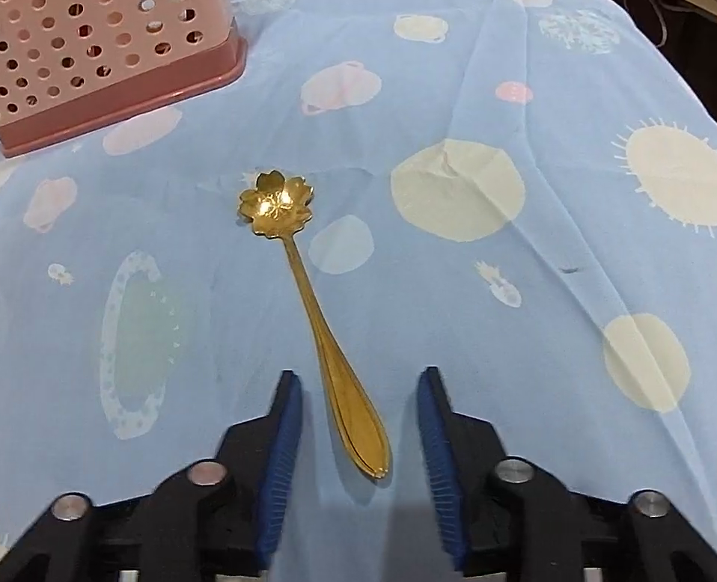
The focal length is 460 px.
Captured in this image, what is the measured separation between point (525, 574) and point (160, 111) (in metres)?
0.263

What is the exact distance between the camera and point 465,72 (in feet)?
0.705

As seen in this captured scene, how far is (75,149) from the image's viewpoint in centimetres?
22.4

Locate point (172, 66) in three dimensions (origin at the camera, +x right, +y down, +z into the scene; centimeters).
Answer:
(-10.5, -12.5, 22.4)

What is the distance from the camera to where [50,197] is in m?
0.203

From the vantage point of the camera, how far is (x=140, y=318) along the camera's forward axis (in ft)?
0.513

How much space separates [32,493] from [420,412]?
136 mm

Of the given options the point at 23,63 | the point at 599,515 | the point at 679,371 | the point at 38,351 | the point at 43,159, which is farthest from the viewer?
the point at 43,159

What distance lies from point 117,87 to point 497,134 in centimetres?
20.8

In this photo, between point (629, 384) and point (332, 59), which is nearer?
point (629, 384)

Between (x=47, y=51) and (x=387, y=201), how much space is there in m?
0.212

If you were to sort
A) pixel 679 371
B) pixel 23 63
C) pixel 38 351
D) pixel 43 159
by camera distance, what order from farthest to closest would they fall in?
pixel 43 159 > pixel 23 63 > pixel 38 351 > pixel 679 371

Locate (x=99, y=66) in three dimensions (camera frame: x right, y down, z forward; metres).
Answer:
(-0.147, -0.125, 0.209)

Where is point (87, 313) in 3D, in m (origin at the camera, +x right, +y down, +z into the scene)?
(-0.106, 0.010, 0.160)

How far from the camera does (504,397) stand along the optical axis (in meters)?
0.125

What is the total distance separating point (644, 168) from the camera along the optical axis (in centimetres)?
16.7

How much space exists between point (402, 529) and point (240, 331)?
0.080m

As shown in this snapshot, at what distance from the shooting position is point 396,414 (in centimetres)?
12.7

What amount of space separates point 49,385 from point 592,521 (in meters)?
0.175

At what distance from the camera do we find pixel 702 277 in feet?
0.446

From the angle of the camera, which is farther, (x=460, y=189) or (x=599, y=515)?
(x=460, y=189)

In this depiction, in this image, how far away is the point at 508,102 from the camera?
7.76 inches
